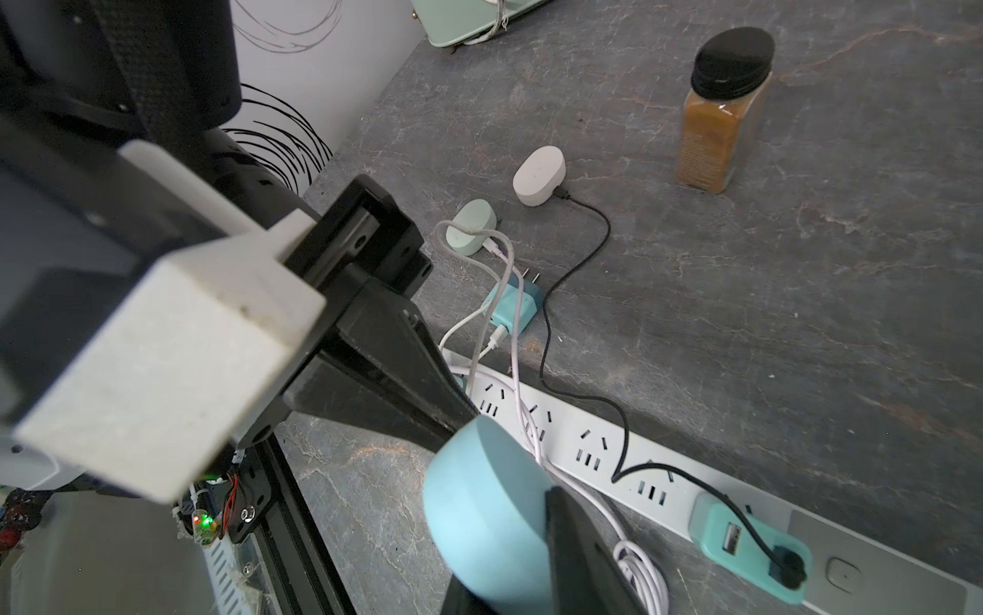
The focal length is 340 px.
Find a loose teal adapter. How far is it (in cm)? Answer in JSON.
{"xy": [507, 311], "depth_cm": 32.4}
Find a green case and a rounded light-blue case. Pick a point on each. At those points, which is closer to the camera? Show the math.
Green case: at (477, 216), depth ≈ 38.6 cm
Rounded light-blue case: at (489, 505), depth ≈ 6.8 cm
Compare the depths: 6.8 < 38.6
Closer to the camera: rounded light-blue case
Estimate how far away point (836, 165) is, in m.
0.30
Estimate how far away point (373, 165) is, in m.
0.51
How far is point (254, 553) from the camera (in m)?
0.36
